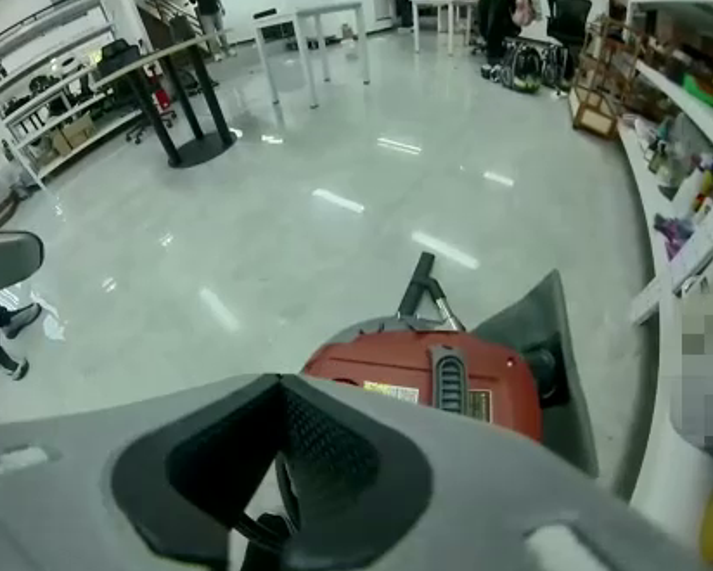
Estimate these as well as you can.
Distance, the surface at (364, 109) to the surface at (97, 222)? 2.026m.
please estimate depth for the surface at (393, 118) 1.573m.
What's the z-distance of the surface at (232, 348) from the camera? 0.732m.
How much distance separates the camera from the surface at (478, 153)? 1.296m.
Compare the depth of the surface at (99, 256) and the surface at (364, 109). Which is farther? The surface at (364, 109).
